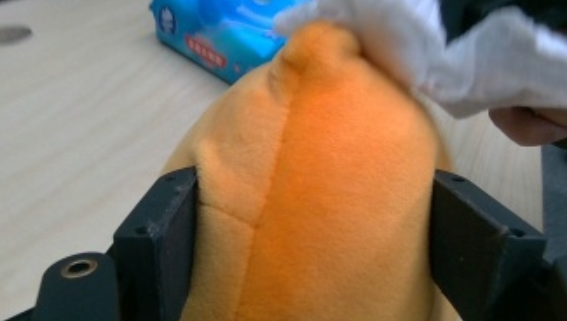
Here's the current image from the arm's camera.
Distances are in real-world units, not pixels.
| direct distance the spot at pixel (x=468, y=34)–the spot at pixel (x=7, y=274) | 23.1 centimetres |
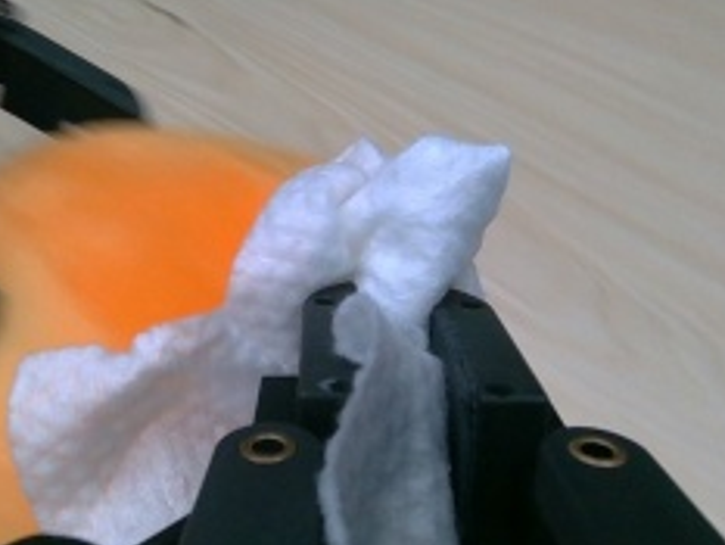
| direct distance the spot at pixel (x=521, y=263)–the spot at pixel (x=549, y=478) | 18.1 centimetres |
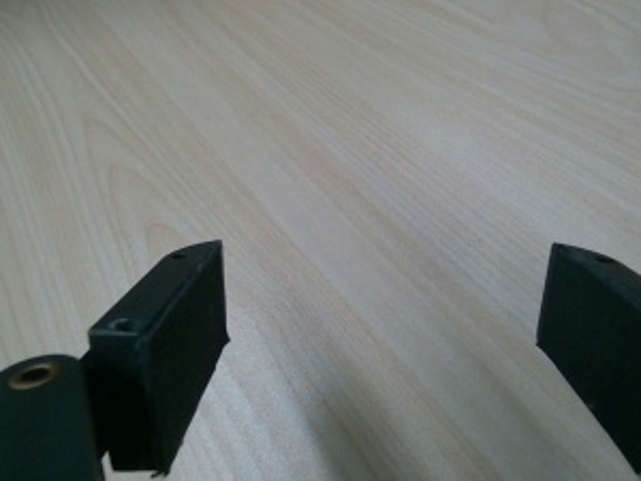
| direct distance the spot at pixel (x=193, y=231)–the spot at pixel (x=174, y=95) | 8.2 centimetres |
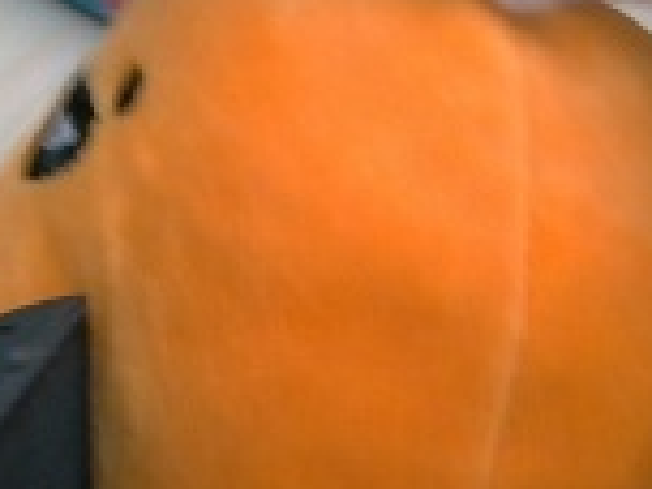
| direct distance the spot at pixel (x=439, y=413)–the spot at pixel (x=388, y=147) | 2.4 centimetres |
